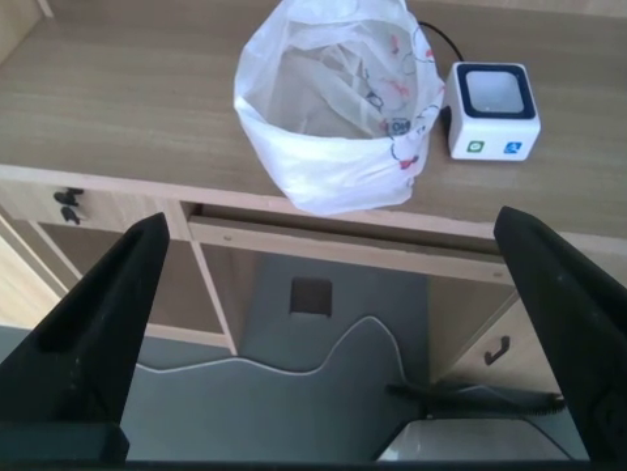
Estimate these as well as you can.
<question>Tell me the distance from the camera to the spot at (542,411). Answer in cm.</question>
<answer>106.2 centimetres</answer>
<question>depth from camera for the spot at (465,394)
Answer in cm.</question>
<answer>107.0 centimetres</answer>
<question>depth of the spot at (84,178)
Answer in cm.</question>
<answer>50.8 centimetres</answer>
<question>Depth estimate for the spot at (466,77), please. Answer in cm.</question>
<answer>54.2 centimetres</answer>
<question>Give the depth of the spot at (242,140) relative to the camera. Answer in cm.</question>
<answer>55.1 centimetres</answer>
